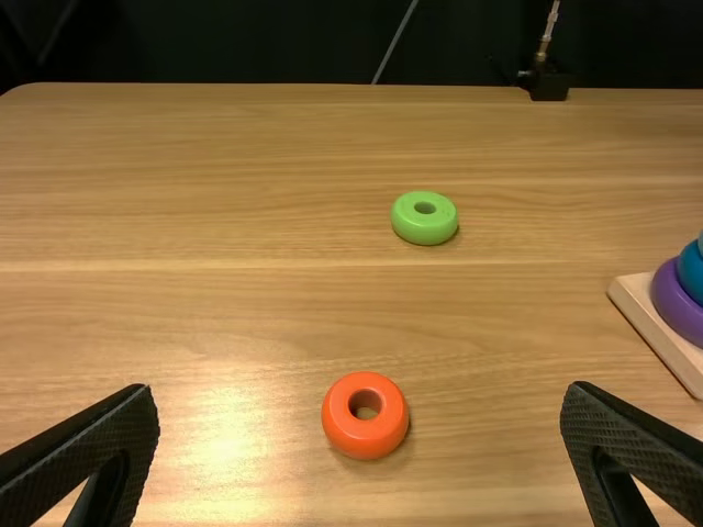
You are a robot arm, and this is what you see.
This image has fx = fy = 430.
Prompt: Please determine how far apart the surface at (155, 460) and the surface at (325, 115) are. [cm]
Response: 40 centimetres.

Prompt: between the surface at (358, 206) and the surface at (87, 100) which is further from camera
Response: The surface at (87, 100).

Prompt: Figure out whether the surface at (155, 460) or the surface at (9, 336) is nearer the camera.
Response: The surface at (155, 460).

Prompt: What's the range from the camera to the surface at (325, 115), in cm?
Response: 50 centimetres.

